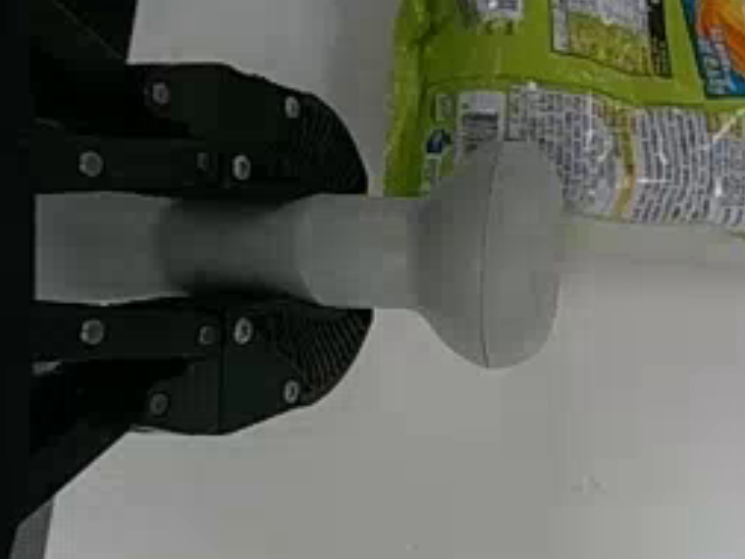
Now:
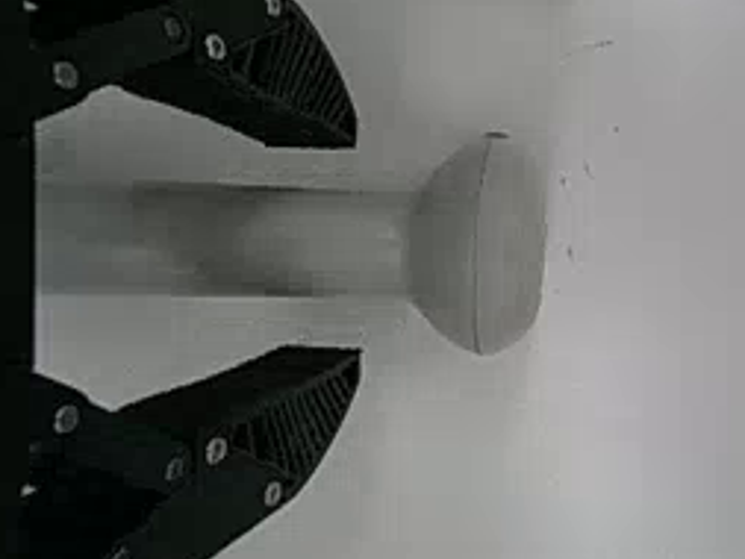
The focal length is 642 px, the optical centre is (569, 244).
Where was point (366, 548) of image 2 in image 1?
out of view
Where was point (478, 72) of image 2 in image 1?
out of view
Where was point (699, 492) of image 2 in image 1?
out of view
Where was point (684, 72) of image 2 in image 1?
out of view
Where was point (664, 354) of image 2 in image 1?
out of view
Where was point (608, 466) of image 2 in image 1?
out of view
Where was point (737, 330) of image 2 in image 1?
out of view
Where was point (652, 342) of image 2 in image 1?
out of view
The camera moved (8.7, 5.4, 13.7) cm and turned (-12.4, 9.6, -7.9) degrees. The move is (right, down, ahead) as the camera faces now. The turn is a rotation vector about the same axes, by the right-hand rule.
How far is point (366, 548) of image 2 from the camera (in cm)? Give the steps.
Same point in image 1: out of view, so can't triangulate
Depth by eye: about 24.2 cm
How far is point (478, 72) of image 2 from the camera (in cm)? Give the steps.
Same point in image 1: out of view, so can't triangulate
Depth by eye: about 24.1 cm
